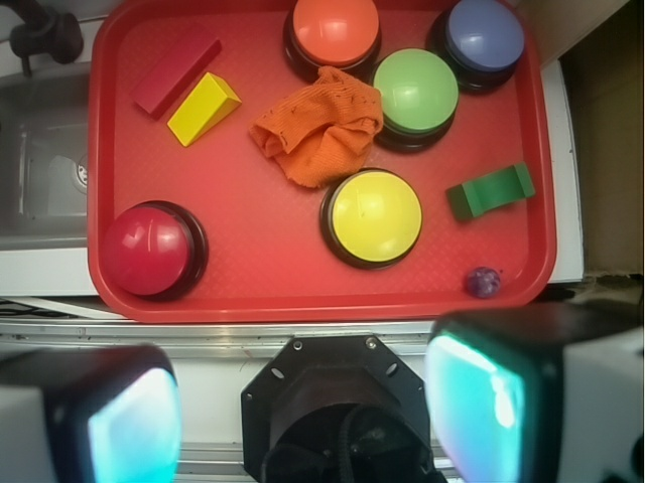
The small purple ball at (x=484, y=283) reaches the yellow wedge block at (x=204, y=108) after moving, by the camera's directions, 9in to the left, 6in up and 0in forward.
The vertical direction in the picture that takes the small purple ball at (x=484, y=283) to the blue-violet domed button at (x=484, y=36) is up.
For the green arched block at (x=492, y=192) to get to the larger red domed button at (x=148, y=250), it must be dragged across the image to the left.
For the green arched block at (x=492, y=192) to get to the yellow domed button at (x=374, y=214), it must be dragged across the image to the left.
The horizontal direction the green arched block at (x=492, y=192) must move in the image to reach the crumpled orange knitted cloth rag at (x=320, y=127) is left.
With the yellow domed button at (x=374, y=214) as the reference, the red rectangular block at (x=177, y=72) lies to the left in the picture.
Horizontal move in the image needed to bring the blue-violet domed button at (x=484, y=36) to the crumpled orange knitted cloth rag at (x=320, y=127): left.
